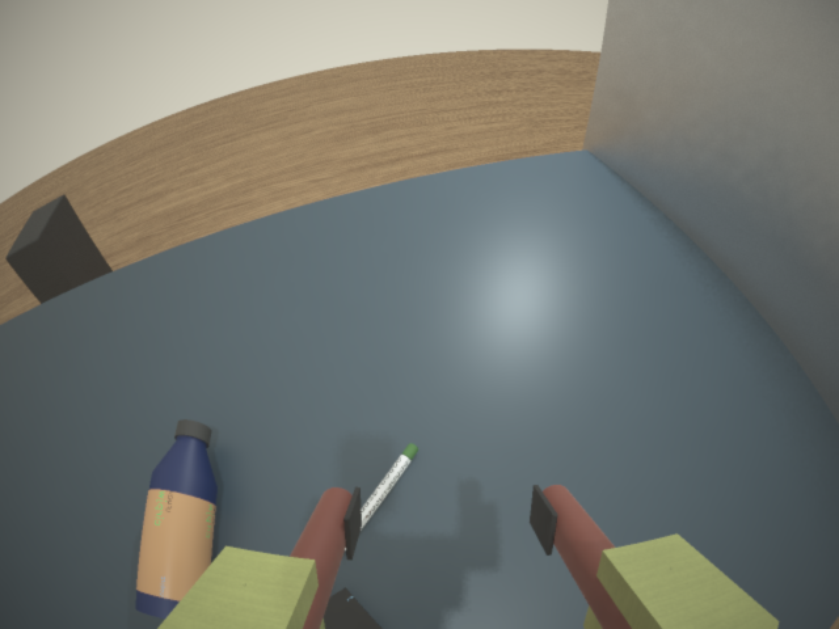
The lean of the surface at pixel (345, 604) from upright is 63 degrees.
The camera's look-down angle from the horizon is 51 degrees.
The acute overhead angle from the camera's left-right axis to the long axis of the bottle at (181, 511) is 86 degrees.
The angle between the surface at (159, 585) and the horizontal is 13 degrees.
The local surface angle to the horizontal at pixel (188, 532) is 50 degrees.
